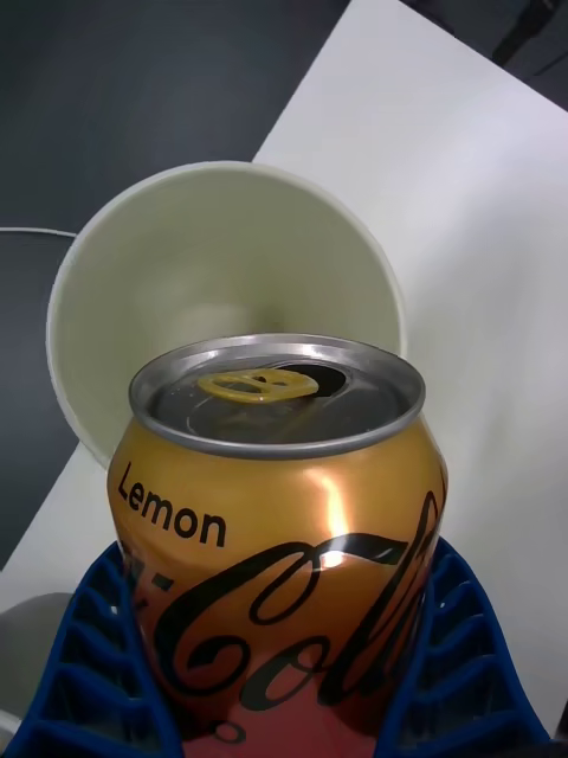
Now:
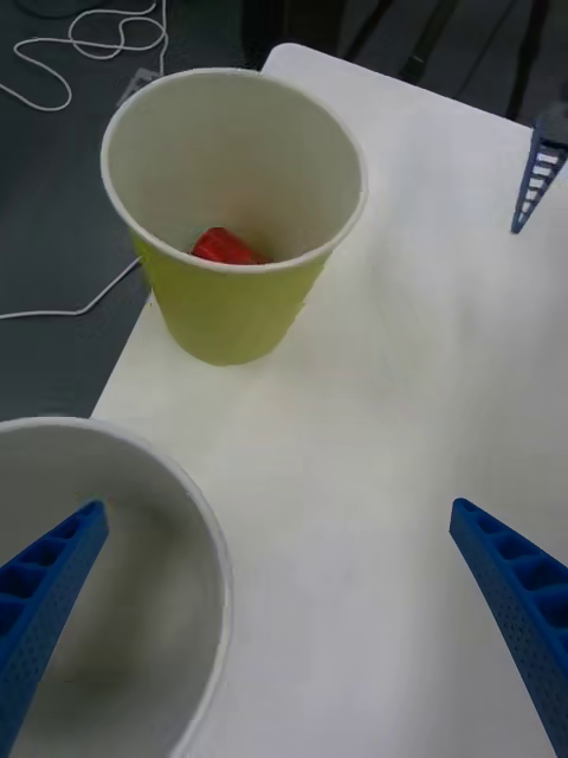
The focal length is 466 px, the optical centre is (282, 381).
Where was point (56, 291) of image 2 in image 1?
[67, 207]
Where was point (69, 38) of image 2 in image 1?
out of view
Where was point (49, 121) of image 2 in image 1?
out of view
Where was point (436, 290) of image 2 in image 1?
[470, 388]
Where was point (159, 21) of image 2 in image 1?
out of view
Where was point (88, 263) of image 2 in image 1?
[106, 178]
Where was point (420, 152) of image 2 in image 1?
[504, 190]
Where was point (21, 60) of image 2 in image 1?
out of view
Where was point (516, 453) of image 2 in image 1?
[502, 596]
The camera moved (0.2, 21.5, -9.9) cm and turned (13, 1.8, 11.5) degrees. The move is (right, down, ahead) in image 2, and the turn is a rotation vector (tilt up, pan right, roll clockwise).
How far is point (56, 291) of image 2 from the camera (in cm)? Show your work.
Match in image 1: (67, 207)
Lens distortion: small
Corrected for the turn = (67, 207) rotated by (-13, -1.8, -11.5) degrees = (40, 363)
Disparity in y = 363 - 291 = 72 px
Pixels from centre = 363 - 381 = -18 px
Depth = (focal length * move down - pixels from centre * move ahead) / disparity = (466 * 21.5 - (-18) * (-9.9)) / 72 = (10019 - 178.2) / 72 = 9840.8 / 72 = 136.7 cm
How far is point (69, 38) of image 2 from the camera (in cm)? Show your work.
Match in image 1: out of view, so can't triangulate
Depth ≈ 182.5 cm
